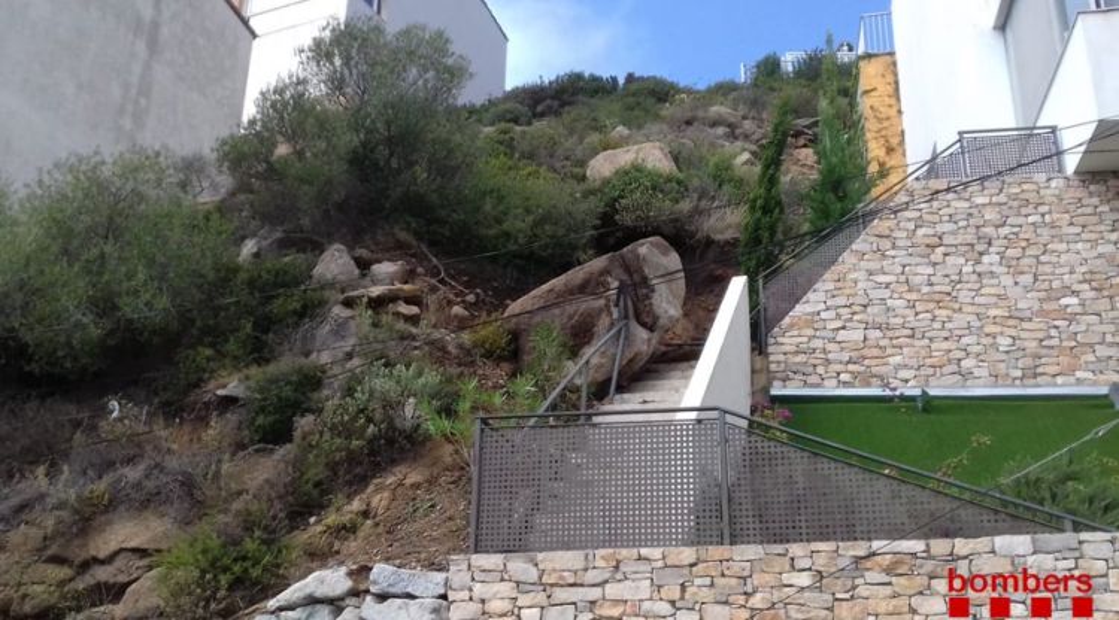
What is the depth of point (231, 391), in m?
11.820
